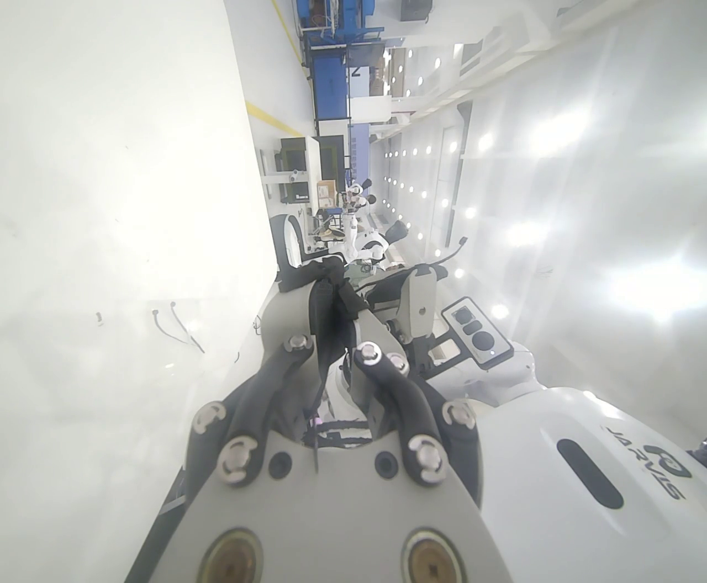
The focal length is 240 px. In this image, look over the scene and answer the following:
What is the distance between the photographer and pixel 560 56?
11.592ft

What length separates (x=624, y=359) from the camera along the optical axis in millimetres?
3010

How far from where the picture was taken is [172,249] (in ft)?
1.007

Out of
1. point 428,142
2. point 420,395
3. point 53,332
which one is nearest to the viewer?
point 420,395

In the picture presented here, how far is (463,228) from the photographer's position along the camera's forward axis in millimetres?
5430

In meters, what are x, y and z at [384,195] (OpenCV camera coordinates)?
(1.195, -2.549, 6.678)

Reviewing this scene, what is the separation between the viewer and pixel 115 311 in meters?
0.228

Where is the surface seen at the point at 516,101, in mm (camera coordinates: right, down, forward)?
(2981, -3189, 4174)

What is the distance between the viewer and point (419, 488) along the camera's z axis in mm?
58

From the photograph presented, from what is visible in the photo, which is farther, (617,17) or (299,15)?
(299,15)

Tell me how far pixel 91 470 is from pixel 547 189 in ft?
16.999

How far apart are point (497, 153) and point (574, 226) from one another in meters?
1.993

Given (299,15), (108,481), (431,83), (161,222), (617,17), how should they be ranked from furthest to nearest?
(431,83)
(299,15)
(617,17)
(161,222)
(108,481)

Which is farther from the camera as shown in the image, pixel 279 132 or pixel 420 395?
pixel 279 132

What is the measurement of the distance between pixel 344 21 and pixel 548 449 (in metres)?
5.914

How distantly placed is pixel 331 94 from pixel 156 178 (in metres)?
5.915

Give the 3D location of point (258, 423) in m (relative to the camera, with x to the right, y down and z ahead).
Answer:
(-0.023, 0.038, 0.070)

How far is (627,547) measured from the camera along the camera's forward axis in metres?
0.232

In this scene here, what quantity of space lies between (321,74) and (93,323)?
607.5cm

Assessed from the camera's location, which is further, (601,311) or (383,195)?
(383,195)

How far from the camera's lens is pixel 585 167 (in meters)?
3.314

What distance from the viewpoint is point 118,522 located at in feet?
0.716

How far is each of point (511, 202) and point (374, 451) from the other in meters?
5.433
